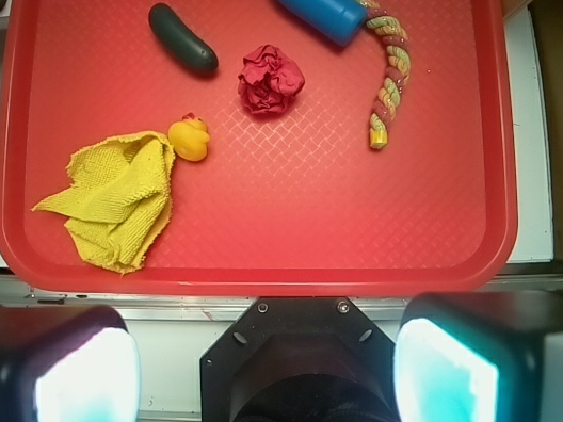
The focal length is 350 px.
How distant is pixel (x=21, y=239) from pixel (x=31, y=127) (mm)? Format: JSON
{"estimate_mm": 95}
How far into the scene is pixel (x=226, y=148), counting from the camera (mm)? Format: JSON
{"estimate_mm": 281}
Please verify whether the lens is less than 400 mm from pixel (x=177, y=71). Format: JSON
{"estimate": true}
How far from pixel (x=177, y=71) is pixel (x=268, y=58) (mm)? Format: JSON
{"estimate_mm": 87}
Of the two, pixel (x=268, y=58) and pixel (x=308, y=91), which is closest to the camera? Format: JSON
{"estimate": "pixel (x=268, y=58)"}
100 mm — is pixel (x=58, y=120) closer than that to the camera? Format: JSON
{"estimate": false}
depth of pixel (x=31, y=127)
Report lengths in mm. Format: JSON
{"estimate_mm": 273}
